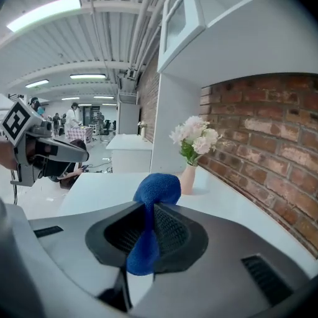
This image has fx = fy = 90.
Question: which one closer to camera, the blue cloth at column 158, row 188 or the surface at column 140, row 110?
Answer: blue cloth at column 158, row 188

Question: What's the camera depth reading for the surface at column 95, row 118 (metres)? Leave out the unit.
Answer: 3.65

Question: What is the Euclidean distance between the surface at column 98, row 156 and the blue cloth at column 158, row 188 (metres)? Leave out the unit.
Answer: 2.98

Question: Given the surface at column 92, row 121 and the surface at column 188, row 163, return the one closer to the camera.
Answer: surface at column 188, row 163

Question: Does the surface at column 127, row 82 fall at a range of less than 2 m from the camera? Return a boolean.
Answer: False

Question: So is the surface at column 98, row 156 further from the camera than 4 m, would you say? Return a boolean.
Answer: False

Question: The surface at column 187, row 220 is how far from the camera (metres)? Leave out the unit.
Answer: 0.07

